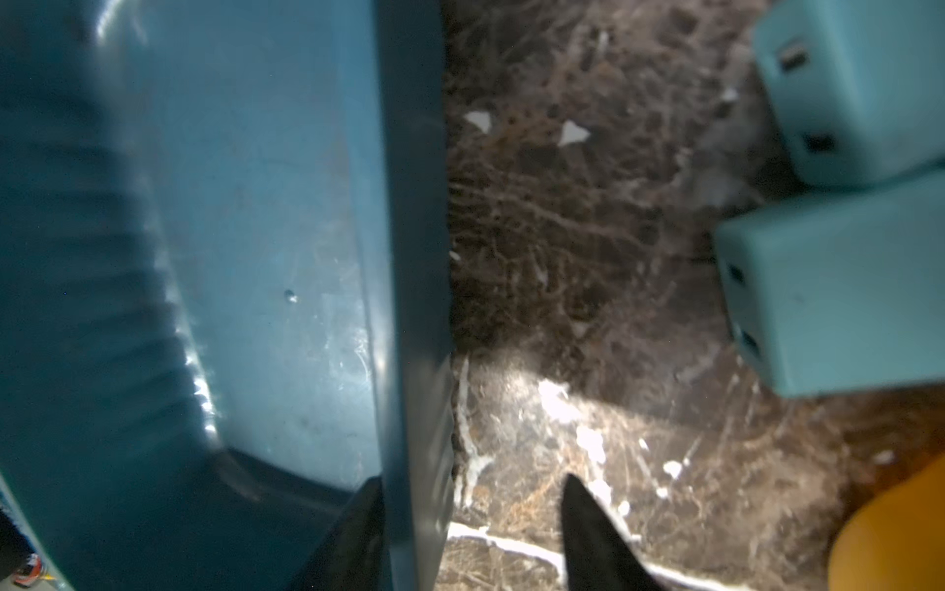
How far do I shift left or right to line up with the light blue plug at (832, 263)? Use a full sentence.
The horizontal offset in the image from the tool tip to the light blue plug at (832, 263) is 7.6 cm right.
